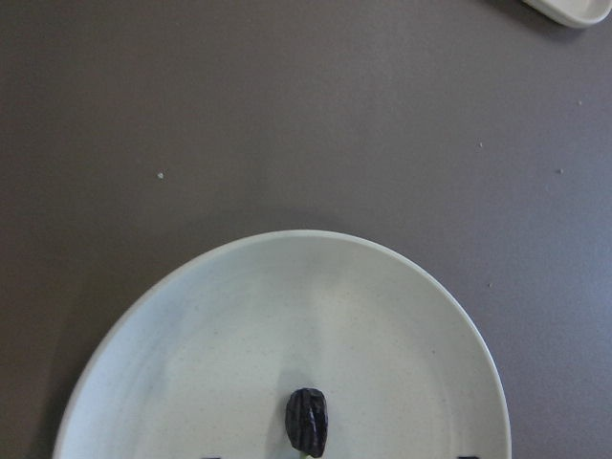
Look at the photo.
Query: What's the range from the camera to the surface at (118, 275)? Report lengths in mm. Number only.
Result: 209
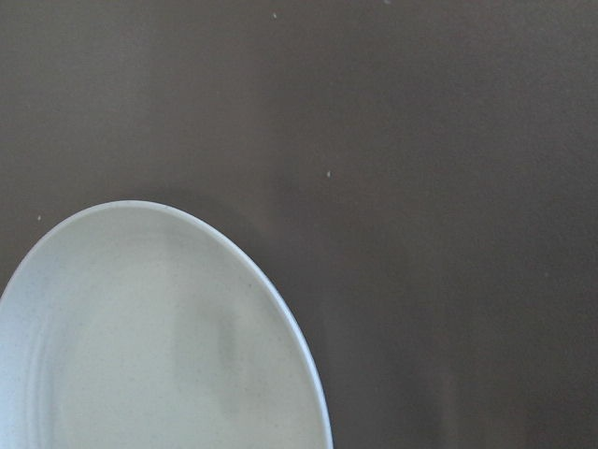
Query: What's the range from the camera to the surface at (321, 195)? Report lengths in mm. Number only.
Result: 183
